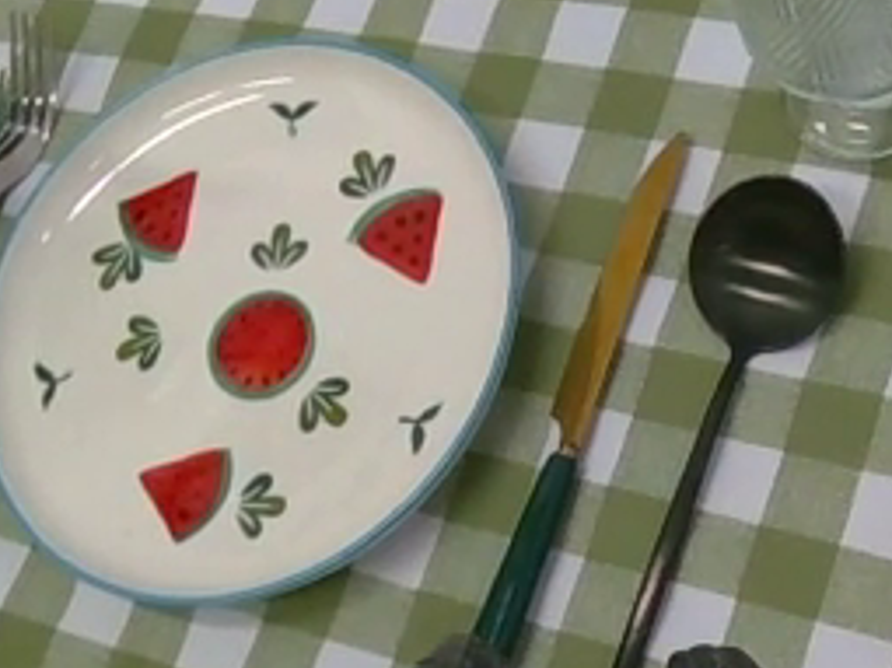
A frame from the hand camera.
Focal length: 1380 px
Q: For the longest reach from an image edge to the plate @ (250, 313), should the arm enter from the right or left edge?
A: right
Q: Does the silver fork @ (33, 110) come before or after the image centre in a left-to-right scan?
A: before
